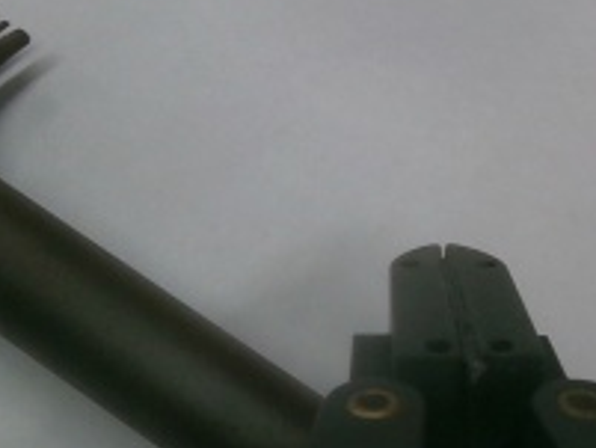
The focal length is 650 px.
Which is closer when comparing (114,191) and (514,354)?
(514,354)

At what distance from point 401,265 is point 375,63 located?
0.224ft

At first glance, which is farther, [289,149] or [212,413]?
[289,149]

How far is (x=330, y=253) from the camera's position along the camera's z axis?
0.410 feet

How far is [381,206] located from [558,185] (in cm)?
4.3

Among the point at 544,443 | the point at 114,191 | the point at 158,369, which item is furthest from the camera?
the point at 114,191

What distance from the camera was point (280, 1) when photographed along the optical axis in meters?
0.15

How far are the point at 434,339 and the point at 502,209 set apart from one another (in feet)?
0.22

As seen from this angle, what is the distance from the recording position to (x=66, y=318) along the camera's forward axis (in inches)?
3.97

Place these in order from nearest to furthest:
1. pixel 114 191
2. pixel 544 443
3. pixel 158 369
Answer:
pixel 544 443
pixel 158 369
pixel 114 191

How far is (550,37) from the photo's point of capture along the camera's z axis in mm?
161

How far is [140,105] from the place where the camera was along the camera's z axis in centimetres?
13.5

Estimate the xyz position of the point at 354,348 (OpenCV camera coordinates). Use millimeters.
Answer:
(8, 17, 87)

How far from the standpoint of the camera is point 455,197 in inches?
5.30

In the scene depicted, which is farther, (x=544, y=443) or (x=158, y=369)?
(x=158, y=369)

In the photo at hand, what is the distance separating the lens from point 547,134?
146mm

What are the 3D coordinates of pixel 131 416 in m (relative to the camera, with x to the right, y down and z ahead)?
(-0.023, 0.028, 0.094)

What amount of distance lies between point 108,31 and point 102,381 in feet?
0.26

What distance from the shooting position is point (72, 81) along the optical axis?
0.445 feet

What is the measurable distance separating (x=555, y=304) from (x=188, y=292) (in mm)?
73

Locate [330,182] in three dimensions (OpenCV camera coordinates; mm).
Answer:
(7, -8, 132)

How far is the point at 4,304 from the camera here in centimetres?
10.3

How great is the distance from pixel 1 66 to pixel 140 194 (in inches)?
1.51
